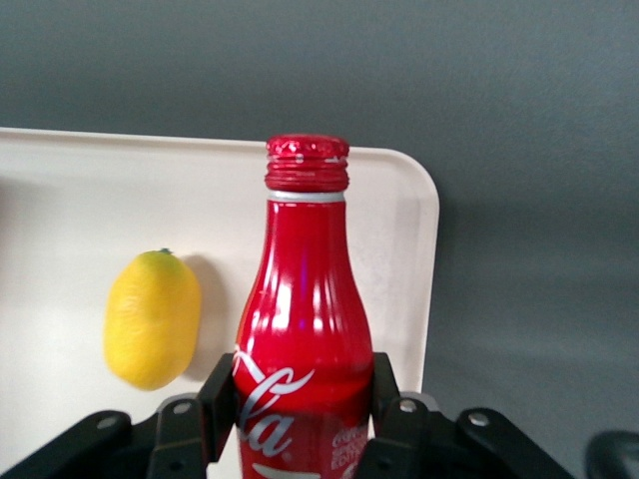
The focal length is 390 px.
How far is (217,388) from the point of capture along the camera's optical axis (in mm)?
121

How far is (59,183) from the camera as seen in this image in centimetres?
27.5

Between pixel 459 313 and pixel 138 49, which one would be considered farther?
pixel 138 49

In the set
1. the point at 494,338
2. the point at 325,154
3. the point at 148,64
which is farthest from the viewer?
the point at 148,64

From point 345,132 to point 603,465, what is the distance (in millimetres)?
257

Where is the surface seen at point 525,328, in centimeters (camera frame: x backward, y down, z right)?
(-23.6, 5.5, 12.4)

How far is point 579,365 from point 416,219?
13.2 cm

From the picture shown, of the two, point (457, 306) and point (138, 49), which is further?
point (138, 49)

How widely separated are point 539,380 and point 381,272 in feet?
0.382

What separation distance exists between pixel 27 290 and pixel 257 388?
246mm

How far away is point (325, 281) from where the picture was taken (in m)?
0.126

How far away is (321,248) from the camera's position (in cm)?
12.5

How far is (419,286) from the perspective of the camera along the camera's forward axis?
240 millimetres

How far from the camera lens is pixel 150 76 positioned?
269 mm

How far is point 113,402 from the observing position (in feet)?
0.881

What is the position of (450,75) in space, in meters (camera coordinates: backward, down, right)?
(-0.243, -0.105, 0.081)

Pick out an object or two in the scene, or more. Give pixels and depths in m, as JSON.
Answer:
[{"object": "tray", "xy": [60, 250], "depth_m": 0.274}, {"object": "coke bottle", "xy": [305, 330], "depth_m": 0.123}, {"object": "yellow lemon", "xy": [153, 320], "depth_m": 0.209}]

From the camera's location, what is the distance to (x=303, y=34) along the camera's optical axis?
0.256 metres
